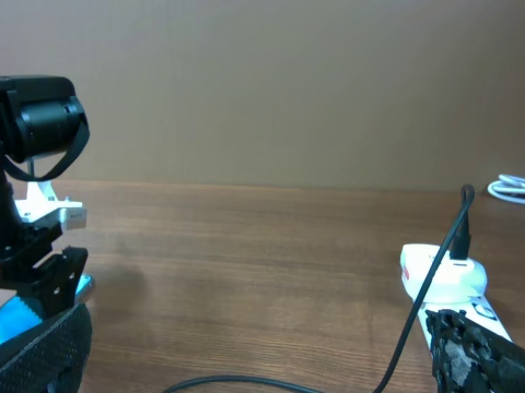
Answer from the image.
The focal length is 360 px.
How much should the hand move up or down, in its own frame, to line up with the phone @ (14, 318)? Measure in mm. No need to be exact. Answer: down: 179
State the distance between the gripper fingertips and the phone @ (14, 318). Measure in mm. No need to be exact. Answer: 353
